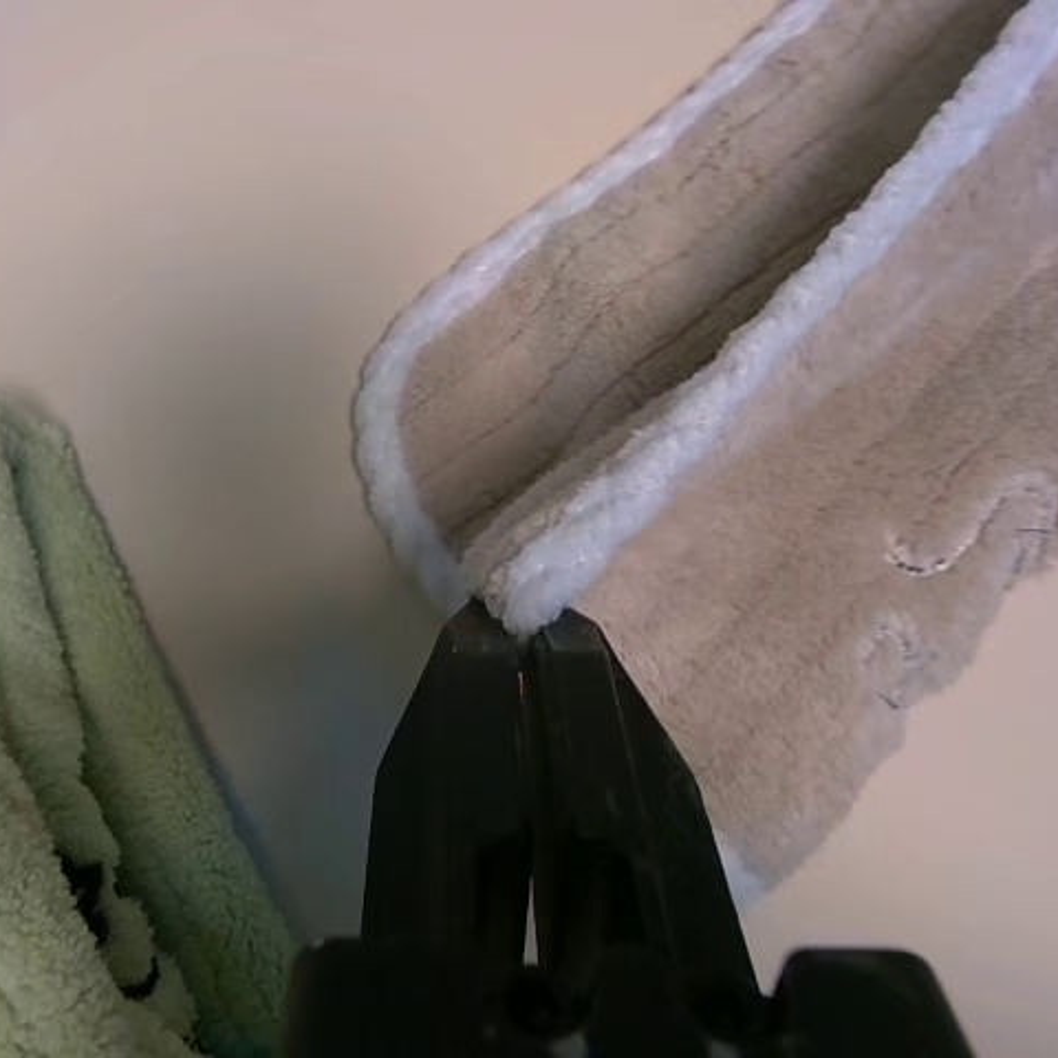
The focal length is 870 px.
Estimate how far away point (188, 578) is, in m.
0.175
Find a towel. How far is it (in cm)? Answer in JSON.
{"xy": [765, 452], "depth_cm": 15.1}
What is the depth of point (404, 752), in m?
0.083
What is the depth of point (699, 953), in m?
0.065
